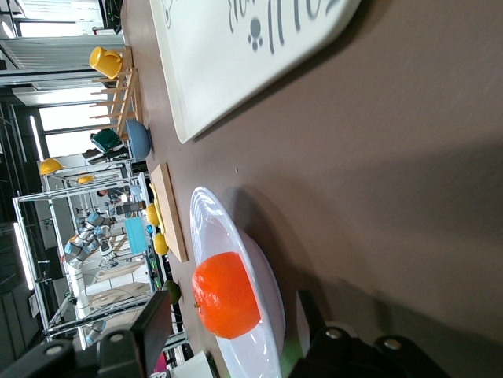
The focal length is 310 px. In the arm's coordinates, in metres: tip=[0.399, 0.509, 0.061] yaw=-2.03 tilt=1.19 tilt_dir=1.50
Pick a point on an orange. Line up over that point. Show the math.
Orange: at (225, 303)
Going straight down, the gripper lands at: (322, 270)
Offset right in the image: about -0.058 m
Offset up in the image: about -0.066 m
Image right, in the arm's axes = (cos(yaw), sin(yaw)) = (cos(-2.03), sin(-2.03)) = (-0.443, -0.896)
Image up, in the arm's axes = (-sin(yaw), cos(yaw)) = (0.896, -0.443)
Move = offset right * image right + offset up * image up = -0.058 * (-0.443, -0.896) + (-0.066) * (0.896, -0.443) = (-0.033, 0.081) m
Goal = tip + move = (0.399, 0.509) + (-0.033, 0.081) = (0.366, 0.590) m
Distance to move = sqrt((-0.033)^2 + 0.081^2) = 0.087 m
Lined up before moving (within 0.02 m)? 0.087 >= 0.02, so no
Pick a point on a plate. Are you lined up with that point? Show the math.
Plate: at (250, 354)
Going straight down, the gripper lands at: (322, 270)
Offset right in the image: about -0.066 m
Offset up in the image: about -0.156 m
Image right, in the arm's axes = (cos(yaw), sin(yaw)) = (cos(-2.03), sin(-2.03)) = (-0.443, -0.896)
Image up, in the arm's axes = (-sin(yaw), cos(yaw)) = (0.896, -0.443)
Move = offset right * image right + offset up * image up = -0.066 * (-0.443, -0.896) + (-0.156) * (0.896, -0.443) = (-0.111, 0.128) m
Goal = tip + move = (0.399, 0.509) + (-0.111, 0.128) = (0.288, 0.637) m
Distance to move = sqrt((-0.111)^2 + 0.128^2) = 0.169 m
Lined up (within 0.02 m)? 0.169 >= 0.02, so no
